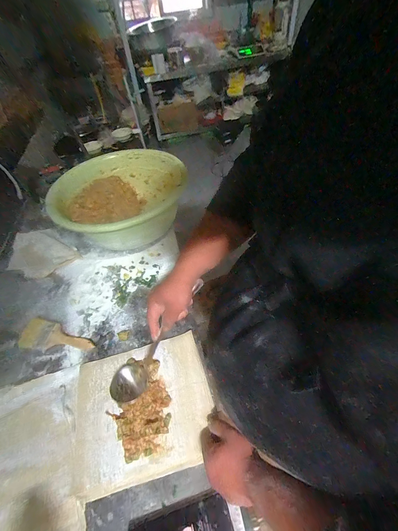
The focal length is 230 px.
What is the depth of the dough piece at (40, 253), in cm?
80.0
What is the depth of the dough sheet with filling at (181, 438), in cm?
49.2
